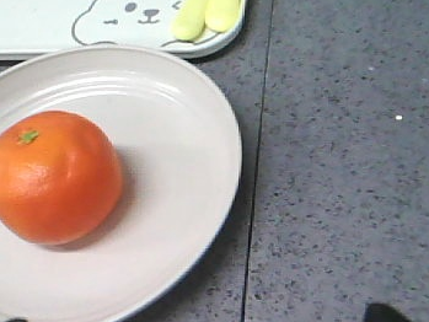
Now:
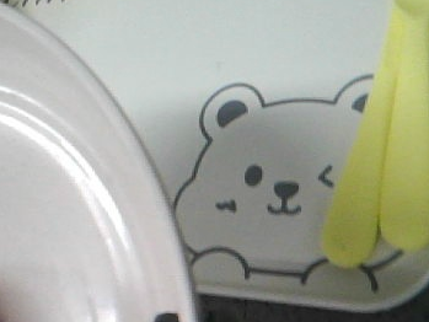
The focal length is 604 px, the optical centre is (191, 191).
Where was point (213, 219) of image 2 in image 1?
[101, 28]
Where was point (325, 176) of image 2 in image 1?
[176, 5]
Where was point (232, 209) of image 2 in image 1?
[115, 23]
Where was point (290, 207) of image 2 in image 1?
[153, 20]
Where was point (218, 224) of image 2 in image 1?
[104, 30]
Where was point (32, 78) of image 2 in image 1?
out of view
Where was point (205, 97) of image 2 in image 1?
out of view
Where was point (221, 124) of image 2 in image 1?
out of view
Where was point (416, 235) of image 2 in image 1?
[225, 20]
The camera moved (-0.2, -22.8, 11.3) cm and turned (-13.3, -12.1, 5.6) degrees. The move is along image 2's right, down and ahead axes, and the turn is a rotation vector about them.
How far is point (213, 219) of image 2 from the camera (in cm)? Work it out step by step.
Match in image 1: (101, 28)
Lens distortion: small
With the camera's turn undone = (101, 28) rotated by (13.3, 12.1, -5.6) degrees = (203, -128)
Disparity in y = -128 - 219 = -347 px
Pixels from centre = -128 - 191 = -319 px
Depth = (focal length * move down - pixels from centre * move ahead) / disparity = (604 * (-22.8) - (-319) * 11.3) / (-347) = (-13771.2 - (-3604.7)) / (-347) = -10166.5 / (-347) = 29.3 cm
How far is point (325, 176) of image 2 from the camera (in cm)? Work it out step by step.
Match in image 1: (176, 5)
Lens distortion: small
With the camera's turn undone = (176, 5) rotated by (13.3, 12.1, -5.6) degrees = (283, -172)
Disparity in y = -172 - 176 = -348 px
Pixels from centre = -172 - 191 = -363 px
Depth = (focal length * move down - pixels from centre * move ahead) / disparity = (604 * (-22.8) - (-363) * 11.3) / (-348) = (-13771.2 - (-4101.9)) / (-348) = -9669.3 / (-348) = 27.8 cm
